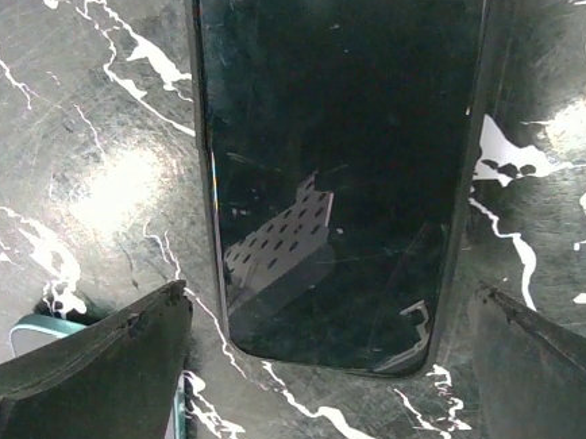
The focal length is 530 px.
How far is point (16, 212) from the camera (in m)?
0.19
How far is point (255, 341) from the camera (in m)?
0.18
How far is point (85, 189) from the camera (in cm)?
18.0
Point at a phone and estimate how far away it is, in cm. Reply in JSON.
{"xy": [346, 34], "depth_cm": 13.0}
